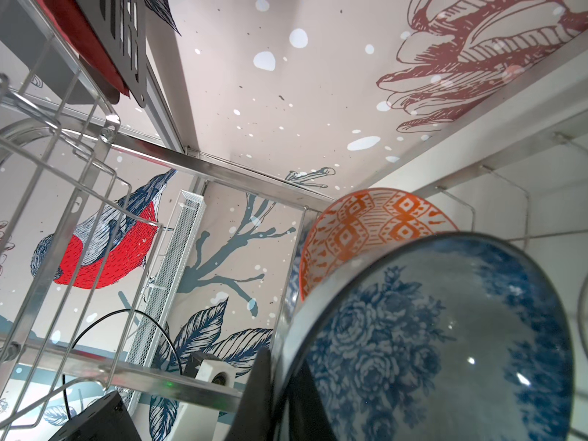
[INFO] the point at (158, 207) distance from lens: 24.2 inches.
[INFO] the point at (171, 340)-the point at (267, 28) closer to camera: The point at (267, 28).
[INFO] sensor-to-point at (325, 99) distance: 14.4 inches.
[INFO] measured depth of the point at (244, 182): 8.5 inches.
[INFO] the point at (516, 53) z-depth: 9.6 inches.
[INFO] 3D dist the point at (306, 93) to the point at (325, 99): 1.2 inches.
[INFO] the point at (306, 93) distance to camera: 14.4 inches.
